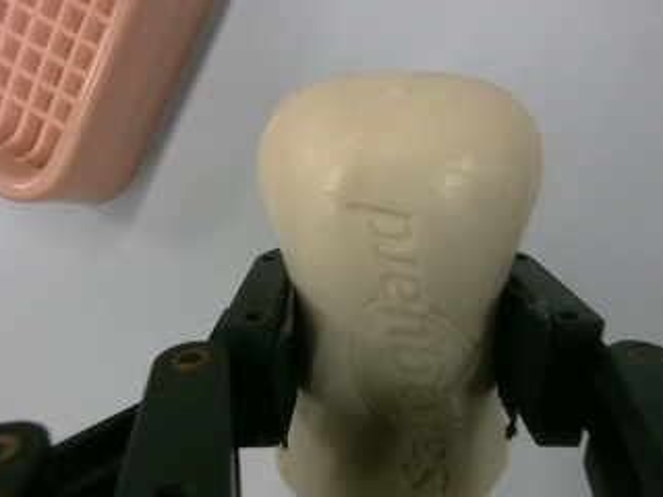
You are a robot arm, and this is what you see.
Prompt: What depth would a depth sensor at the camera report for pixel x=351, y=137? Use millimeters.
Response: 74 mm

Prompt: What distance separates pixel x=367, y=456 from the camera? Use millimeters.
Response: 84 mm

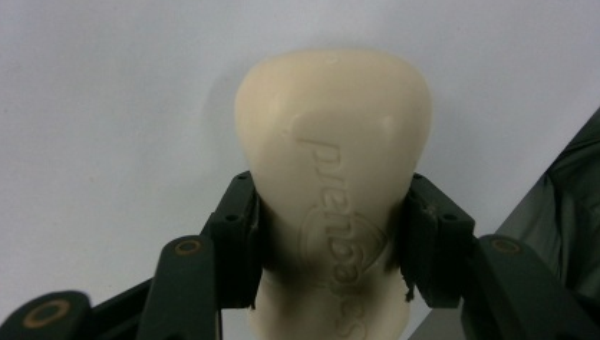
Prompt: What depth would a depth sensor at the camera report for pixel x=263, y=141? Use millimeters.
Response: 77 mm

Prompt: What distance separates pixel x=330, y=60 from the camera? Use millimeters.
Response: 76 mm

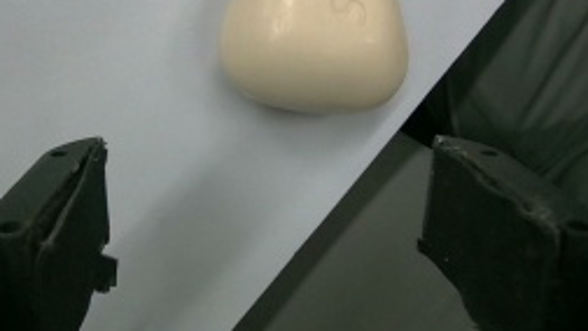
Prompt: What depth would a depth sensor at the camera report for pixel x=493, y=280? Use millimeters.
Response: 84 mm

Prompt: What distance separates pixel x=570, y=101 from the camera? Use millimeters.
Response: 277 mm

